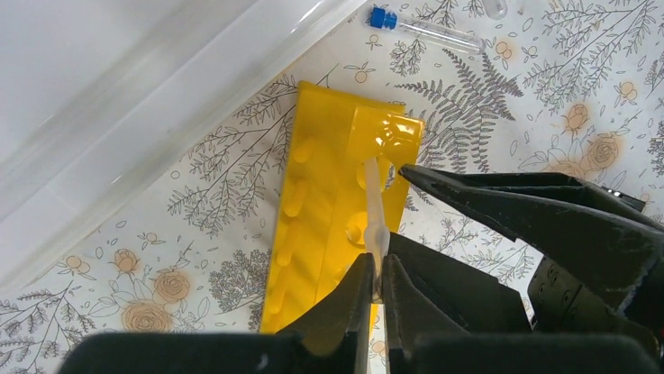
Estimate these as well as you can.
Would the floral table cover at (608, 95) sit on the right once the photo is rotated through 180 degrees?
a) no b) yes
a
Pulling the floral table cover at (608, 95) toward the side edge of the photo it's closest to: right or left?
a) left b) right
b
